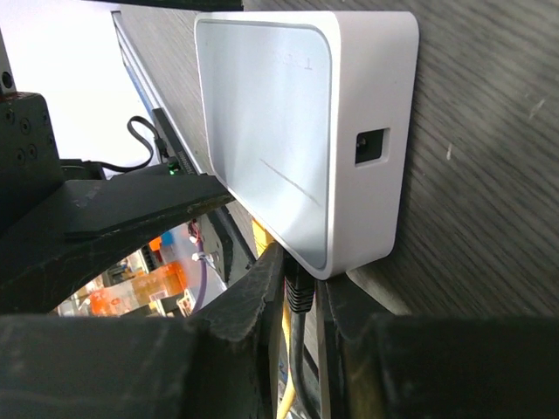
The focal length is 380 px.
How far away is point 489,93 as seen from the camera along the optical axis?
71mm

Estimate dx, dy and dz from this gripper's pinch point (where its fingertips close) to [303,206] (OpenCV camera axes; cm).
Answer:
(-0.2, -1.8, -4.6)

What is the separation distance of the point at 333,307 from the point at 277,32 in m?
0.067

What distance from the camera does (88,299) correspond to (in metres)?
0.739

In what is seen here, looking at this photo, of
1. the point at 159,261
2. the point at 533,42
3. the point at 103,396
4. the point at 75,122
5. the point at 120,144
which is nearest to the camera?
the point at 103,396

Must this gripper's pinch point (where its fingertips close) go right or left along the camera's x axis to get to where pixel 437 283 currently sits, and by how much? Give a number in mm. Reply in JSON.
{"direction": "right", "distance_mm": 36}

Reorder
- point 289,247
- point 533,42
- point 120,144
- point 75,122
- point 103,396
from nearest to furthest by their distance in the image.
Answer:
point 103,396, point 533,42, point 289,247, point 75,122, point 120,144

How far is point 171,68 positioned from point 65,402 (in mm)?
322

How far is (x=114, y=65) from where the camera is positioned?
58.7 cm

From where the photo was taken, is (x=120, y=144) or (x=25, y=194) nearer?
(x=25, y=194)

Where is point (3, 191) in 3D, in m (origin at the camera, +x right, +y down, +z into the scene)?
(-0.095, -0.006, 0.137)

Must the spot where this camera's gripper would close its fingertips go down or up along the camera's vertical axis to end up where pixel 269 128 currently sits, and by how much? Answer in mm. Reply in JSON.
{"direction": "up", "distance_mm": 41}

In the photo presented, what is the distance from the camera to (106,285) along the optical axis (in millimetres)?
749

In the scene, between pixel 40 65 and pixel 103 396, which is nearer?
pixel 103 396

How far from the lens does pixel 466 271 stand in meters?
0.091

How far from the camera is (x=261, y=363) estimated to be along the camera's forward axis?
72mm

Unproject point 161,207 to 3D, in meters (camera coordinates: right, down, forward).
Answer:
(-0.046, -0.001, 0.152)

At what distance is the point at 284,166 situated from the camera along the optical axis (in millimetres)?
108

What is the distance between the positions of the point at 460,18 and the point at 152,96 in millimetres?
433

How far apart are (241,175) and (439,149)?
0.076 metres

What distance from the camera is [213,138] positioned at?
0.163 meters

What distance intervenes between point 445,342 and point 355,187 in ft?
0.204

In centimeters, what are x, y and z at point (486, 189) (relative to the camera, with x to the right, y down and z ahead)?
(4.5, -0.4, 7.9)

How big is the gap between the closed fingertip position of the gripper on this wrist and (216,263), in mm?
219

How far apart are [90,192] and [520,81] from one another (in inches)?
6.28

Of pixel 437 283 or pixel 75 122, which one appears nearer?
pixel 437 283

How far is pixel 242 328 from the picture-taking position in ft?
0.233
